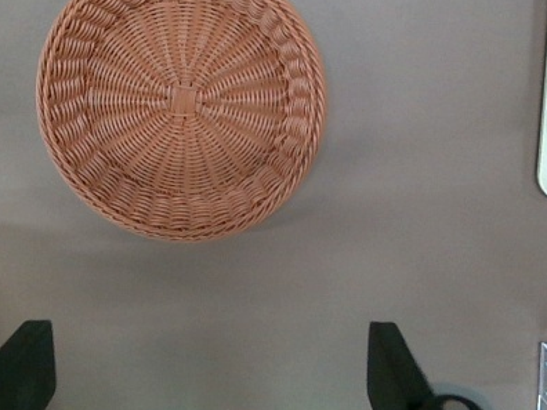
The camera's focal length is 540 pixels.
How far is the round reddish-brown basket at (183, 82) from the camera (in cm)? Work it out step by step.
Real span ≈ 28.7 cm
Edges: (37, 96), (323, 96)
Span in pixels = 323 - 37 = 286 px
Depth = focal length · real span / span in pixels = 540 · 28.7 / 286 = 54.2 cm
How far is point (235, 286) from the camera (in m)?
0.642
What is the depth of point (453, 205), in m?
0.622
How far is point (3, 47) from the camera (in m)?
0.576
